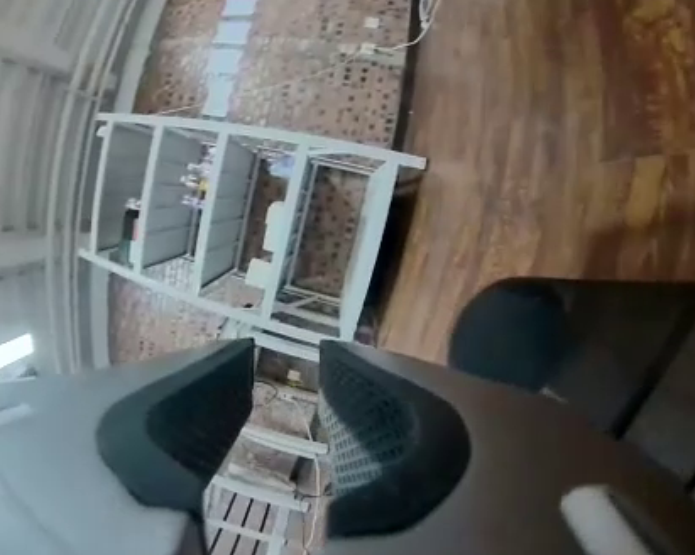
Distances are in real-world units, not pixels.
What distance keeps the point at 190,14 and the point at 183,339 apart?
282.5 cm

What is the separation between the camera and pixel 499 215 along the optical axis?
55.0 centimetres

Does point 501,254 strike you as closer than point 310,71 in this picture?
Yes

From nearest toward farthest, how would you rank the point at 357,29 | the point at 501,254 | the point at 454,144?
the point at 501,254 → the point at 454,144 → the point at 357,29

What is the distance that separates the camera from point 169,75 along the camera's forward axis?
1299 millimetres

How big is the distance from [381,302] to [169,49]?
250.1 cm

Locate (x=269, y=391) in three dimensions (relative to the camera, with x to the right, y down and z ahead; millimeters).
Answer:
(-614, 980, 2064)

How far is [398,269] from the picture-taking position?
1254 mm

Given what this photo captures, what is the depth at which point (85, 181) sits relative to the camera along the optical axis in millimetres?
1387

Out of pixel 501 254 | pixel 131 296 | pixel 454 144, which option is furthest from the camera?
pixel 131 296

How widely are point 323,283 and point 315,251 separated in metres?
0.24

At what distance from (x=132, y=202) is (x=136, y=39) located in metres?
1.76

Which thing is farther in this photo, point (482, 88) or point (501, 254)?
point (482, 88)

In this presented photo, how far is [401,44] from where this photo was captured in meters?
1.32

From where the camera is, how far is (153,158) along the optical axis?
3.256ft

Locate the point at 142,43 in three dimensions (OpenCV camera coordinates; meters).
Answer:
(-1.701, -1.982, 1.162)

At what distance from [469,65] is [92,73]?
2567 millimetres

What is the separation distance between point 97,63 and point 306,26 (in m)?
1.73

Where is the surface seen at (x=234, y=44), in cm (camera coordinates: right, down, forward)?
(-76.9, -169.3, 126.5)

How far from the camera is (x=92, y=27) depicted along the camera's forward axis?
2.314 feet

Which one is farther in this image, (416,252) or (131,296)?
(131,296)

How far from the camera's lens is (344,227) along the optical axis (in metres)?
1.71

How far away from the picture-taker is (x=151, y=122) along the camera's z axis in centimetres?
92.5
